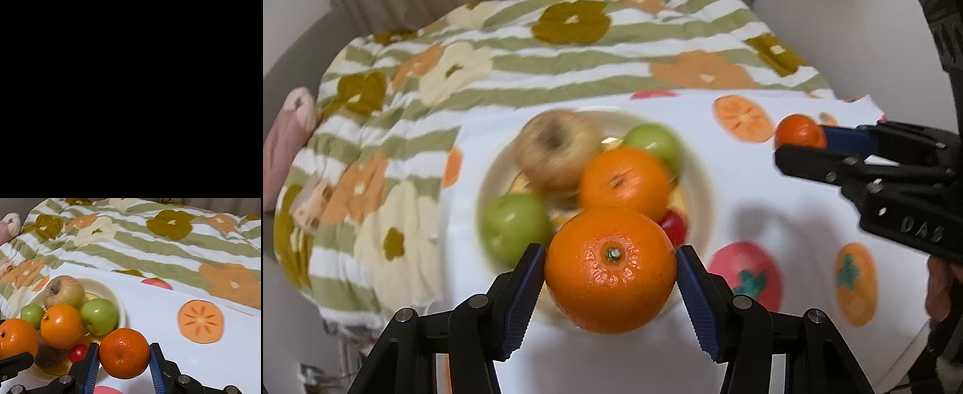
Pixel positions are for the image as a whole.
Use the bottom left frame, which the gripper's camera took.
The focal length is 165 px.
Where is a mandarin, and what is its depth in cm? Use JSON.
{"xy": [124, 353], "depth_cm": 10.1}
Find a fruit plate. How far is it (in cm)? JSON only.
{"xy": [120, 302], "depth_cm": 24.6}
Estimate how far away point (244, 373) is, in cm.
17.7
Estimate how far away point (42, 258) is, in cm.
77.4
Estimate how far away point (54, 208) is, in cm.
99.7
